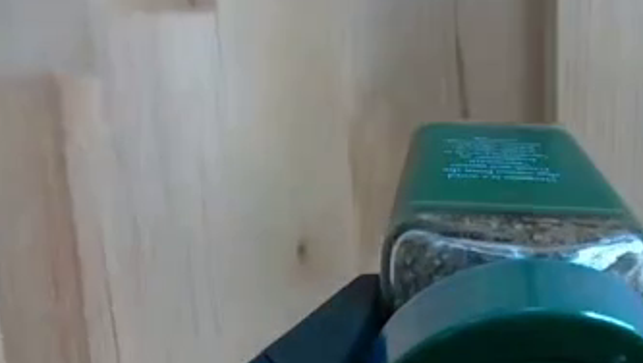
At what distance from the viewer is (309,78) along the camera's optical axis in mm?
242

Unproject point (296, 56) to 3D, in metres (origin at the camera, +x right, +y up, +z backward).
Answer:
(-0.008, 0.046, -0.241)

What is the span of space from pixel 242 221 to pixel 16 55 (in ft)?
0.313

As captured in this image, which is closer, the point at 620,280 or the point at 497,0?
the point at 620,280

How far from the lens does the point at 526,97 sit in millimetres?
240

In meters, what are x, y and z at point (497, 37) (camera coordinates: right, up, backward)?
(0.069, 0.056, -0.238)

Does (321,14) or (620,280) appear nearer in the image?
(620,280)

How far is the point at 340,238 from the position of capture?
0.249 meters

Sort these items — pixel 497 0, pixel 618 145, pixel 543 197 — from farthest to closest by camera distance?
pixel 497 0, pixel 618 145, pixel 543 197

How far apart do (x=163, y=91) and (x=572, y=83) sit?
0.479ft

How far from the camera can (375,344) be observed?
7.6cm

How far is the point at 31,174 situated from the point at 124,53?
55 mm

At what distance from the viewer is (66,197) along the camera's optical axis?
24.9 cm

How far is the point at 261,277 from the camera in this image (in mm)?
251

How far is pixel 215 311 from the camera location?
0.253 metres

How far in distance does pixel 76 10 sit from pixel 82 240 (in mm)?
82

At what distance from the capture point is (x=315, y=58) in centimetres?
24.1

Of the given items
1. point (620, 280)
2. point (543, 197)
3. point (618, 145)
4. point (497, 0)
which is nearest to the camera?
point (620, 280)

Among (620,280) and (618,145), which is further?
(618,145)

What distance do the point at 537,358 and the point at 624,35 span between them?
0.165m

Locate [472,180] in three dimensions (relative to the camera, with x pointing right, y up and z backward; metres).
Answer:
(0.025, 0.000, -0.102)

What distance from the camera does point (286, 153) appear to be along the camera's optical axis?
0.806ft
